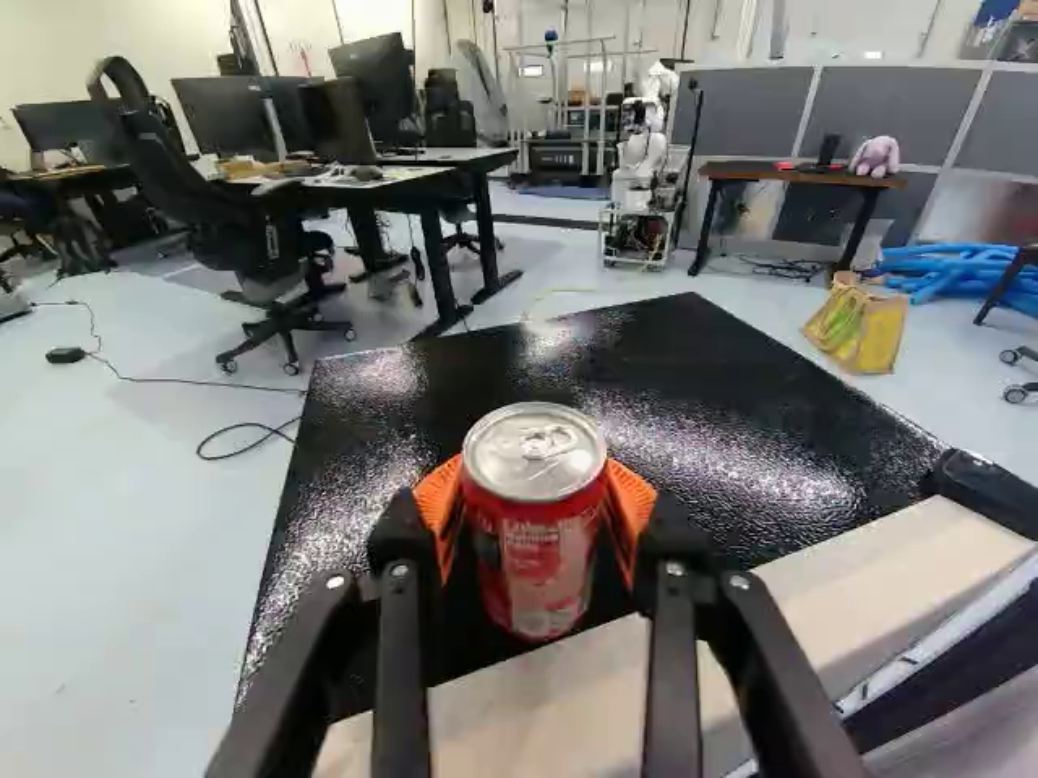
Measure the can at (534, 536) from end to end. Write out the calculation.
True span ~ 11.1 cm
Edges: (534, 402), (534, 639)
Apparent span = 639 - 402 = 237 px
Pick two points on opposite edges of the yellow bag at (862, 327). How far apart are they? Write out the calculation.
True span ~ 40.2 cm
Edges: (819, 308), (899, 344)
Apparent span = sqrt((899 - 819)**2 + (344 - 308)**2) = 88 px
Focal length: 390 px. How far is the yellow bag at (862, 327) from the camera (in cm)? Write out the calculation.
Depth = focal length * true span / apparent span = 390 * 40.2 / 88 = 178.2 cm
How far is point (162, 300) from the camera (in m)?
2.632
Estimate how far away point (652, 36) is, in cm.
532.3
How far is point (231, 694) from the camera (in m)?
0.823
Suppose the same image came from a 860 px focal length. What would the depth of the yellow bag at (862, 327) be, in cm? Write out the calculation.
Depth = focal length * true span / apparent span = 860 * 40.2 / 88 = 392.9 cm
